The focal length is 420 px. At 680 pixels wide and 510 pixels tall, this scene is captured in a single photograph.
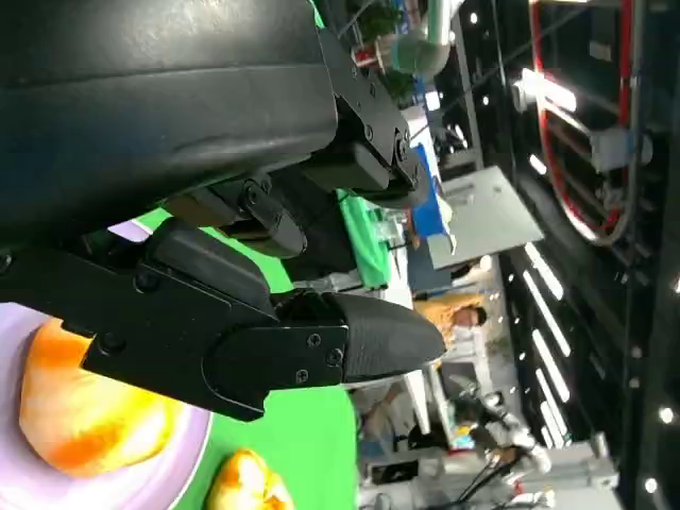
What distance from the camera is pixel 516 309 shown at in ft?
19.506

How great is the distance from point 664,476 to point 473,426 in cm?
329.0

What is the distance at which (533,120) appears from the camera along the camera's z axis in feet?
19.331

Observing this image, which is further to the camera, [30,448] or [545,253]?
[545,253]

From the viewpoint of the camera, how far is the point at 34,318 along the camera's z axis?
22.6 centimetres

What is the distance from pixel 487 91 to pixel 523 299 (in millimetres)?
3097

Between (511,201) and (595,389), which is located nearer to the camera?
(511,201)

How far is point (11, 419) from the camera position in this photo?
0.660 ft

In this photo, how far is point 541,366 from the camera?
19.662ft

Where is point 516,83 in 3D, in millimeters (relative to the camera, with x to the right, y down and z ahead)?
(2494, -2538, 6059)

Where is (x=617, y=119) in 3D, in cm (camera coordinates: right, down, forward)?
(309.7, -156.8, 471.1)

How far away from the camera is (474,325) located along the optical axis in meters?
3.272

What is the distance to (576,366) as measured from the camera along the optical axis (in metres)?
5.899

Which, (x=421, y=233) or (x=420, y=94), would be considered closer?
(x=421, y=233)

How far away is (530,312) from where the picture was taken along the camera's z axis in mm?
5909

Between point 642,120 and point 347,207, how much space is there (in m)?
4.385

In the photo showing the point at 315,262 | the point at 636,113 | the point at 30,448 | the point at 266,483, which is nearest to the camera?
the point at 30,448

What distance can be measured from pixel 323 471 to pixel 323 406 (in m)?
0.094

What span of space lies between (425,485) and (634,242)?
358.6 cm

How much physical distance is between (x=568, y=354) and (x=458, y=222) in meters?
5.429

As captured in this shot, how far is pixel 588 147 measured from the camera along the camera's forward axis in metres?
5.182

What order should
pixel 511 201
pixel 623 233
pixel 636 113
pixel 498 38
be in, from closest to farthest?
pixel 511 201 < pixel 636 113 < pixel 623 233 < pixel 498 38

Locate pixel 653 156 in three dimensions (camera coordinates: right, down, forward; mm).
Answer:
(3065, -999, 4114)
